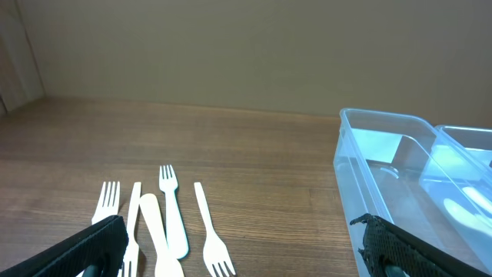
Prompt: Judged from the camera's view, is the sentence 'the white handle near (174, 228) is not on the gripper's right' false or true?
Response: True.

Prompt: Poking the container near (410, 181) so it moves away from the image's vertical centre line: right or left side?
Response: Left.

